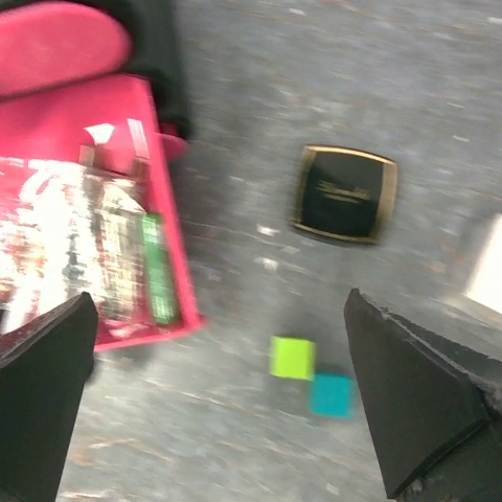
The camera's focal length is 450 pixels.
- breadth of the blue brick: 2.6 cm.
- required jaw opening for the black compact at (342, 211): 6.5 cm.
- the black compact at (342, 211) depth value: 31.0 cm.
